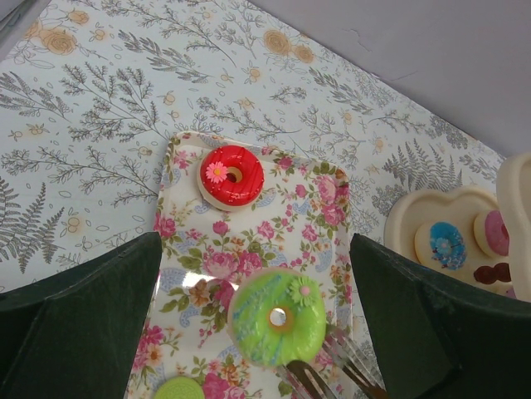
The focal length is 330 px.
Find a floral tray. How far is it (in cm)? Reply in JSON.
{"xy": [295, 226], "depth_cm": 36.4}
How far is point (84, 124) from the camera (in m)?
0.315
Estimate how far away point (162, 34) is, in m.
0.373
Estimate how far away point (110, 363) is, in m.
0.101
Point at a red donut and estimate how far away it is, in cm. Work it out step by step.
Location: (231, 172)
Edges: (200, 188), (261, 166)
Size in the image = sqrt((261 - 200)**2 + (188 - 166)**2) = 65 px
Real size ~ 6.6 cm
Depth = focal length * real size / size in the image = 330 * 6.6 / 65 = 33.5 cm
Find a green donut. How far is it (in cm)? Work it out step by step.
Location: (270, 345)
Edges: (277, 268), (277, 366)
Size in the image = 366 - 268 = 98 px
Real size ~ 6.0 cm
Depth = focal length * real size / size in the image = 330 * 6.0 / 98 = 20.2 cm
